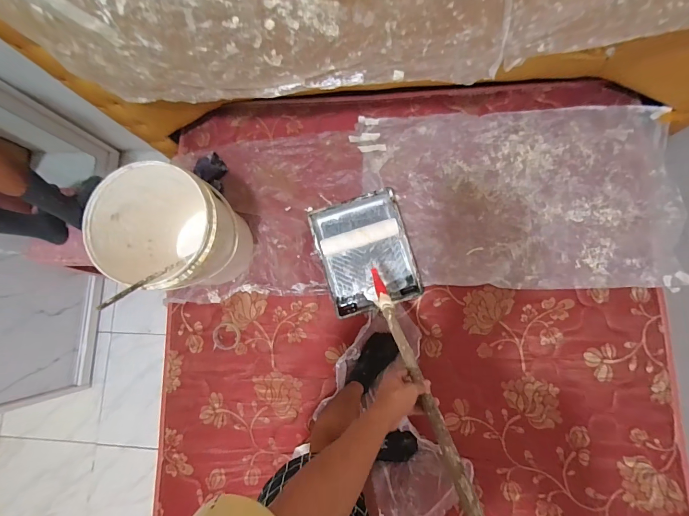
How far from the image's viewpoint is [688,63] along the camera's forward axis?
2.832 feet

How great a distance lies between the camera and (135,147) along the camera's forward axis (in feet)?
5.27

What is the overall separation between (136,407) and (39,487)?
0.43 m

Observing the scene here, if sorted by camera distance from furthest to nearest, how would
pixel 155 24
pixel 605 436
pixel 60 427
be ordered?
1. pixel 60 427
2. pixel 605 436
3. pixel 155 24

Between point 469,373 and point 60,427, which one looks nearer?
point 469,373

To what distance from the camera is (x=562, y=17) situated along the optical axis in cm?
59.3

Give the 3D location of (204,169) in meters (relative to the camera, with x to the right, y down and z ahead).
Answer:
(-0.480, -0.306, 1.104)

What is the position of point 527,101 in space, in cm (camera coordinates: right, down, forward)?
(59.3, -50.5, 103.9)

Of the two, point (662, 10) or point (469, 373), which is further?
point (469, 373)

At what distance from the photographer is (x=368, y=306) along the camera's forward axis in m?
0.99

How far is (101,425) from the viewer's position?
55.24 inches

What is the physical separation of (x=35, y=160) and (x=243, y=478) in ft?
5.85

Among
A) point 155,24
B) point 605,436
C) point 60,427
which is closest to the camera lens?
point 155,24

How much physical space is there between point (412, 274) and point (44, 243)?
1.22 m

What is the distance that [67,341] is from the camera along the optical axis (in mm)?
1367

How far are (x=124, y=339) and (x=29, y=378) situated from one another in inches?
12.85

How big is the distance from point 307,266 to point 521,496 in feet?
2.95

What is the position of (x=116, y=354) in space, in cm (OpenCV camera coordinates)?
(-104.7, 44.3, 147.6)

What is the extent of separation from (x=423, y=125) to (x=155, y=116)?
0.85 m

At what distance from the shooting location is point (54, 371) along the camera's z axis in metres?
1.33

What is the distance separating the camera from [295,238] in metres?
1.06

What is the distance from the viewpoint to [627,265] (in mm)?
927
